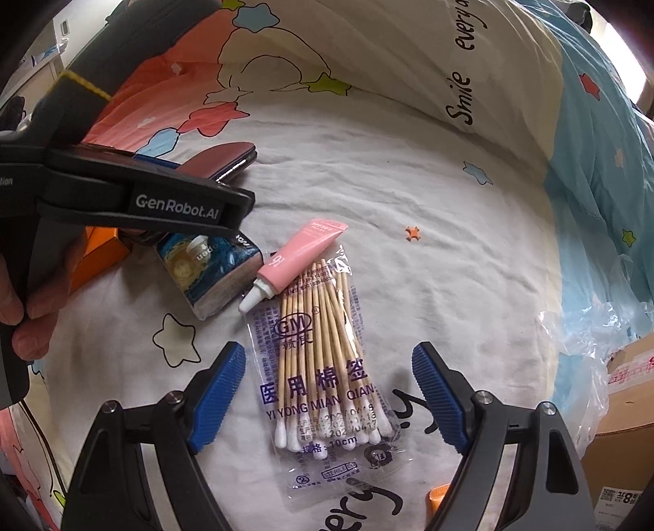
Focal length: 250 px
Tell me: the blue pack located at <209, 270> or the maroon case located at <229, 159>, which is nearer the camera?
the blue pack
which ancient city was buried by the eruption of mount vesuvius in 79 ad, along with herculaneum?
pompeii
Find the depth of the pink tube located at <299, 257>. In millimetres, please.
~127 millimeters
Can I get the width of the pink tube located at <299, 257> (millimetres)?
~16 millimeters
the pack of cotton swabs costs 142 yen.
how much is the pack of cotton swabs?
it costs 142 yen.
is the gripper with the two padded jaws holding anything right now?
no, its jaws are open and nothing is gripped between them.
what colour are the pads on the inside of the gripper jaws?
blue
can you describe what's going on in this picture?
a few small items, including a bag of cotton swabs, a little tube and some small boxes, are lying together on a fabric printed with stars and cartoon shapes. an open gripper reaches in from the bottom, and a hand with another black device is on the left. there's some clear plastic and a cardboard box over on the right.
